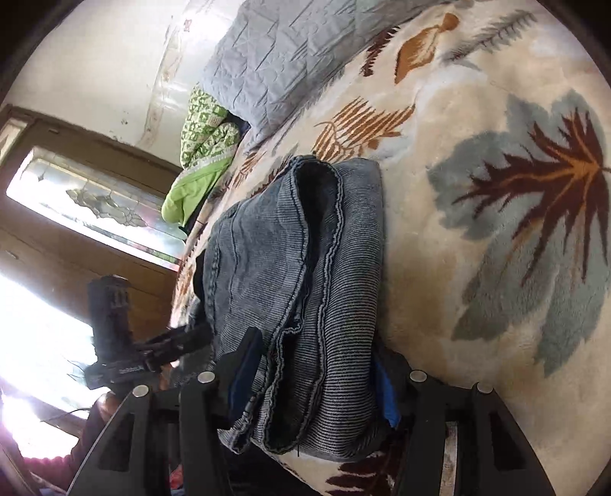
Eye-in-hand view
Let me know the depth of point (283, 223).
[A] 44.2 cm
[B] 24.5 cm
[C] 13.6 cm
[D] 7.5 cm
C

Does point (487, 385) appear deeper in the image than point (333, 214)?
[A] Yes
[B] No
B

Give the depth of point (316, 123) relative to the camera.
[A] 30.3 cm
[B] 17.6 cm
A

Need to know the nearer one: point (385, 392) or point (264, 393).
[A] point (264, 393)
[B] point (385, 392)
B

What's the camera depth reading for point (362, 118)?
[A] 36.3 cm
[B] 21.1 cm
B

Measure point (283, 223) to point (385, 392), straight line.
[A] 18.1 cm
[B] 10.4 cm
B

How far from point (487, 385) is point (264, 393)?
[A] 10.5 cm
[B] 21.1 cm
A

